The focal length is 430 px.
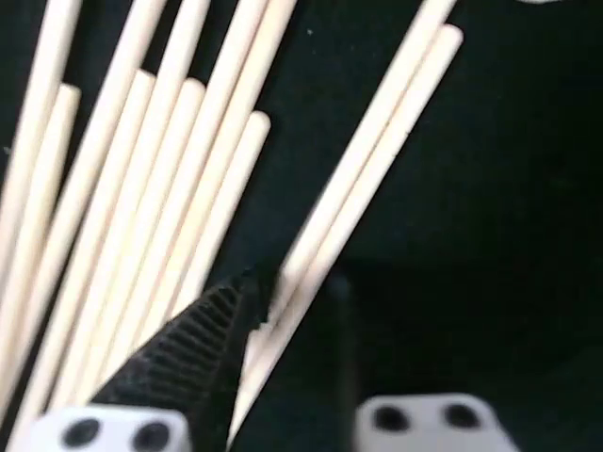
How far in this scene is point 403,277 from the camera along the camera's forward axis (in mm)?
120

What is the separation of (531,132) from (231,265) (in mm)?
84

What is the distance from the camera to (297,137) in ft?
0.34

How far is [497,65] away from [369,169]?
3.7 centimetres

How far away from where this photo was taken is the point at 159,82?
10.0 centimetres

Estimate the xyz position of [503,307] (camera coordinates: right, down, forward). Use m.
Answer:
(0.059, 0.025, 0.123)

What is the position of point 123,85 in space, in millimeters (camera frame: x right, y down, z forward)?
(-40, -32, 101)

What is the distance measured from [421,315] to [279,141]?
0.213 feet

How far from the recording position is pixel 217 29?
3.81 inches

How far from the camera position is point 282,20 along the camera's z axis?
95 mm

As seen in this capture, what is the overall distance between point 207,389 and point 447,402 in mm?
46

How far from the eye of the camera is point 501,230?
0.374ft

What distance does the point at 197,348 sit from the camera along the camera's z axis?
96 millimetres

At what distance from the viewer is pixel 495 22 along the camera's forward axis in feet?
0.31

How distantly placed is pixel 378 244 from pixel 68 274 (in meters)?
0.09

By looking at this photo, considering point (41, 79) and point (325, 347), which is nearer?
point (41, 79)

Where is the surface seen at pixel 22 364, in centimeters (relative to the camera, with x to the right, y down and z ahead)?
(-8.5, 4.5, 13.2)

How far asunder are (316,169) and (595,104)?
0.224 feet

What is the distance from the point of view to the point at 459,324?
12.5 cm

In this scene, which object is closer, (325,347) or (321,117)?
(321,117)
